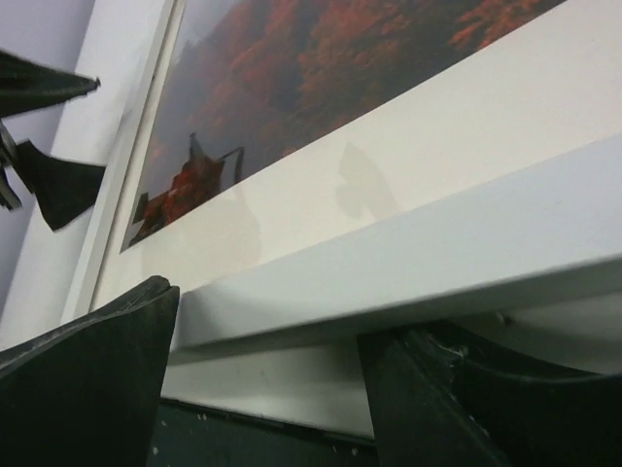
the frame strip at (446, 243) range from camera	9 cm.
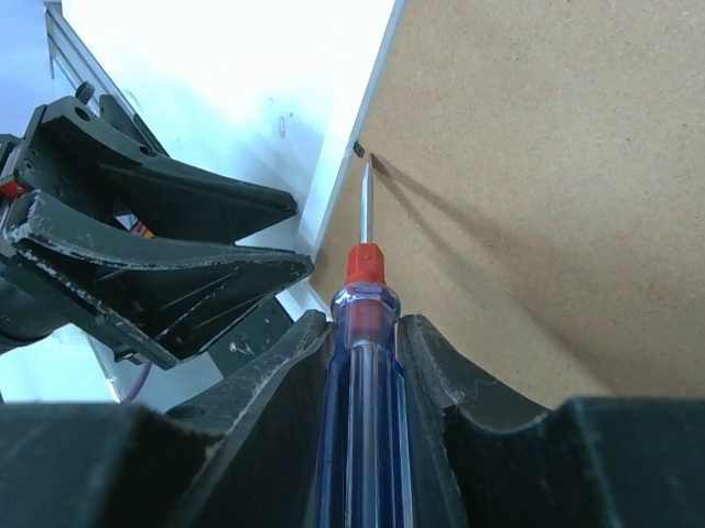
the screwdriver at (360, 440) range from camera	10 cm.
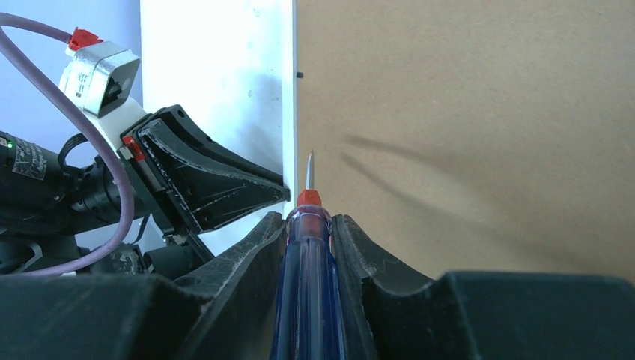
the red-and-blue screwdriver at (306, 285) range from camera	10 cm.
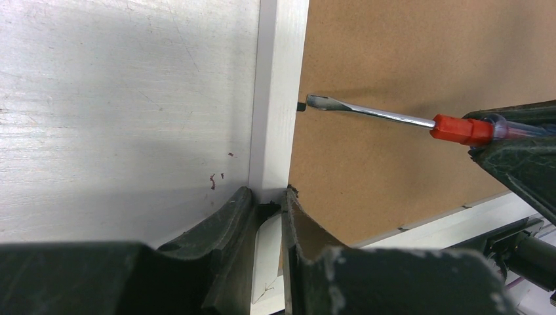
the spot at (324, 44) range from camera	14 cm.
